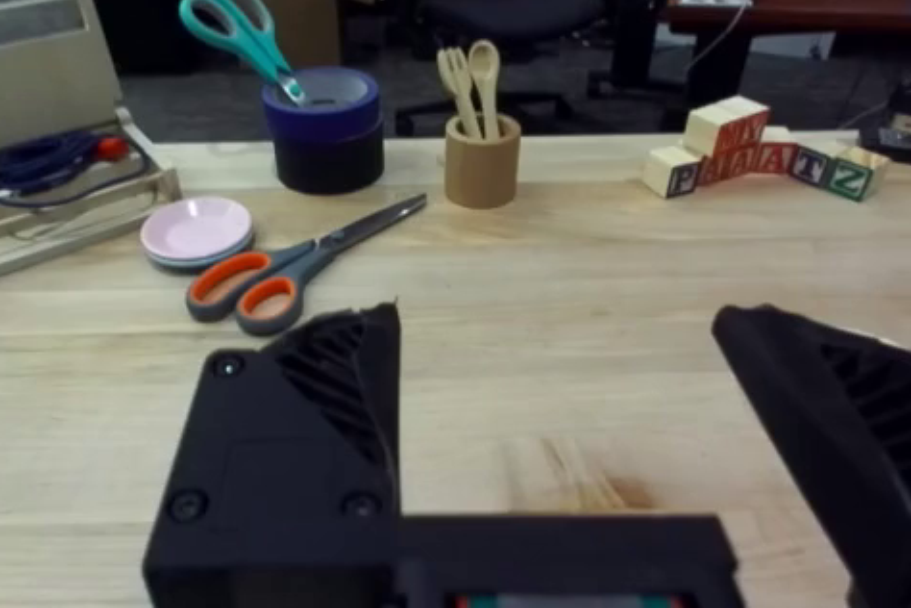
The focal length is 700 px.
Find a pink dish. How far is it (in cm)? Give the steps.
Position in the image: (195, 229)
Endpoints: (140, 237), (250, 220)
Size in pixels = sqrt((250 - 140)**2 + (237 - 220)**2) = 111 px
Real size ~ 7.9 cm
Depth = focal length * real size / size in pixels = 700 * 7.9 / 111 = 49.8 cm
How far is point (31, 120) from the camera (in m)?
0.56
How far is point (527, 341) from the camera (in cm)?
43.5
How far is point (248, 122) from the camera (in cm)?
273.8
